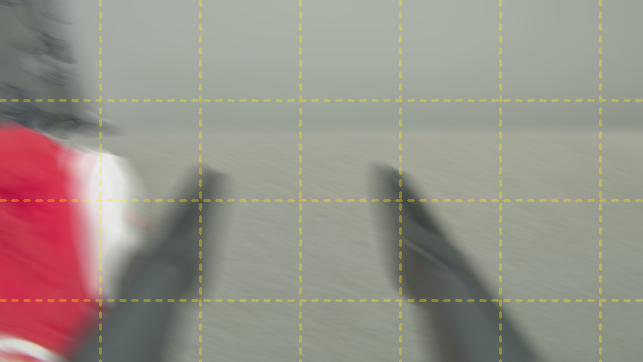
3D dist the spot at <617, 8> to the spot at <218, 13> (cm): 58
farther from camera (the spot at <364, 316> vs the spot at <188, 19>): spot at <188, 19>
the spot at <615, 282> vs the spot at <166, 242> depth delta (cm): 21
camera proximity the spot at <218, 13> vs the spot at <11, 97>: spot at <218, 13>
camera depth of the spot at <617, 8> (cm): 58
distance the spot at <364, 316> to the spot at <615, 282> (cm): 18
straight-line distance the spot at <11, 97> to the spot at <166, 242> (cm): 163
